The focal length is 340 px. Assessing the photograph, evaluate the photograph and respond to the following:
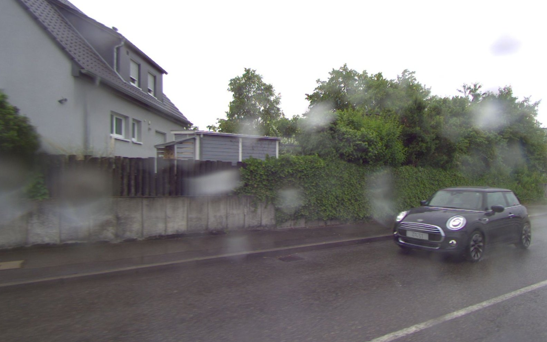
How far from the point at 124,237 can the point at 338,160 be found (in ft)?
20.6

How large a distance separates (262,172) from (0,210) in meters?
5.43

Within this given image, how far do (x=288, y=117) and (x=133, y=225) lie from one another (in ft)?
64.2

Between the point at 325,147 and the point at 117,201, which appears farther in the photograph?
the point at 325,147

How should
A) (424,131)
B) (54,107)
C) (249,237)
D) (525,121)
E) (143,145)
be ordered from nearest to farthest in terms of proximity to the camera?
1. (249,237)
2. (54,107)
3. (424,131)
4. (143,145)
5. (525,121)

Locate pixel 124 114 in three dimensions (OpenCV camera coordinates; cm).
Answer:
(-542, -198, 1276)

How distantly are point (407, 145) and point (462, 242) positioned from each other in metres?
6.71

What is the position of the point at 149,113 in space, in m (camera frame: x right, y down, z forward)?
(-5.25, -2.36, 14.81)

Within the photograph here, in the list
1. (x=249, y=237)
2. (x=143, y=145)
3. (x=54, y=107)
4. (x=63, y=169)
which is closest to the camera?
(x=63, y=169)

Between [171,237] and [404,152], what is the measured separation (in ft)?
30.5

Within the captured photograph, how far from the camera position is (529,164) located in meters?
29.2

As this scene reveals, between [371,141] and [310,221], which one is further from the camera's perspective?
[371,141]

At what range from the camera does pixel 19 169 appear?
6447 millimetres

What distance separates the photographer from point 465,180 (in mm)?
14963

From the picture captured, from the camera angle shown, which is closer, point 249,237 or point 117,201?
point 117,201

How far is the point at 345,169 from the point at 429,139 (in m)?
4.65

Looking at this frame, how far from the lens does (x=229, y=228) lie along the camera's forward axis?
863 centimetres

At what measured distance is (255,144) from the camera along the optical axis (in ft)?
30.6

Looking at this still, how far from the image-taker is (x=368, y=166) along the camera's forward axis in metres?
11.3

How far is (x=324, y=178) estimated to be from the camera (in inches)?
394

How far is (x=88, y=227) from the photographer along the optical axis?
6.99m

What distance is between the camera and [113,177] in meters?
7.35

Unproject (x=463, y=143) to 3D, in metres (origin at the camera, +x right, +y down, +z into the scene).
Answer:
(8.64, -1.21, 15.06)
